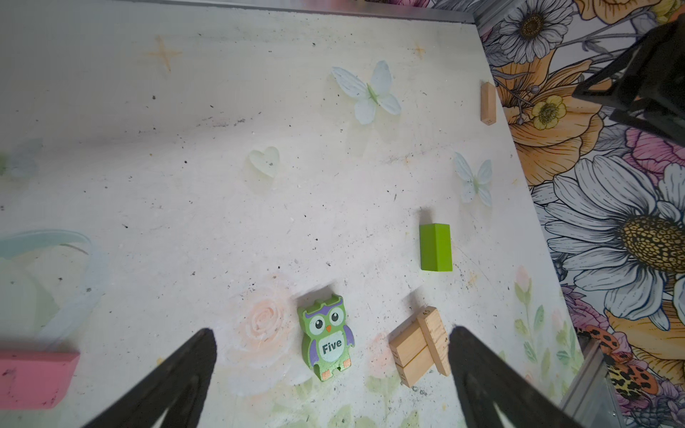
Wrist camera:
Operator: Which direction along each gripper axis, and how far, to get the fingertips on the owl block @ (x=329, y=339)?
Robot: Left by 3 millimeters, down by 142 millimeters, forward by 105 millimeters.
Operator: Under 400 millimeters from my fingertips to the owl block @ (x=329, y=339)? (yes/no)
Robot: Yes.
